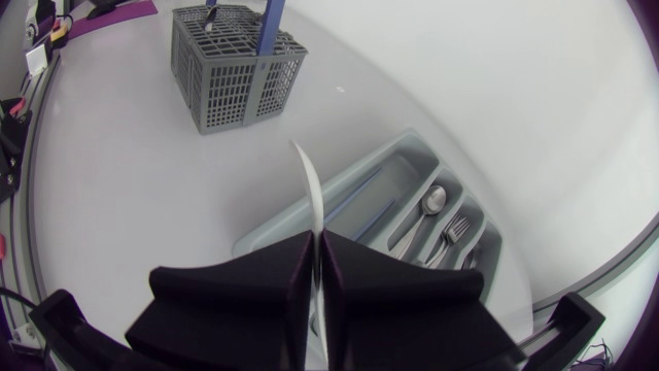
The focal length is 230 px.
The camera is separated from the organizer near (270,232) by 21.3 cm.
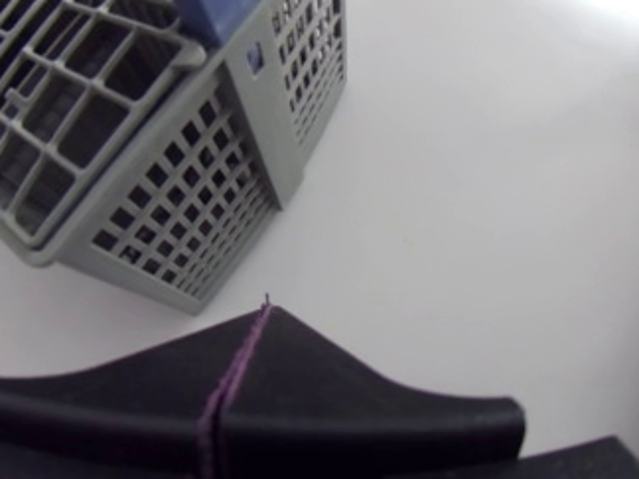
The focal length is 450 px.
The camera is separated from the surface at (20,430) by 3.5 cm.
